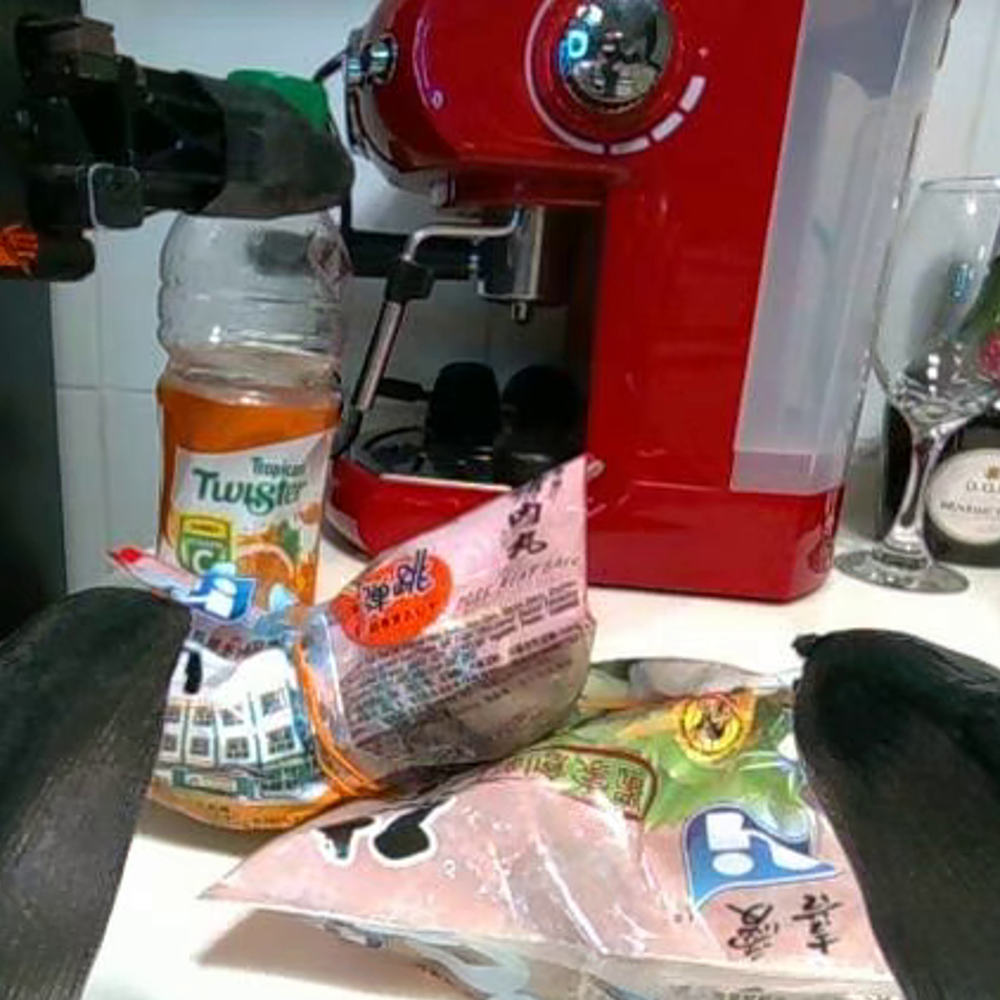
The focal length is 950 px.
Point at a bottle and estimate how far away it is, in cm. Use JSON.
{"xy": [252, 290], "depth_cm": 26.0}
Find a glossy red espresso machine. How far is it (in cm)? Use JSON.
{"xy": [678, 171], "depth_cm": 40.1}
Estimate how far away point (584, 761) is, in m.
0.188
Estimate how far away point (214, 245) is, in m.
0.255
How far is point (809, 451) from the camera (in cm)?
43.0
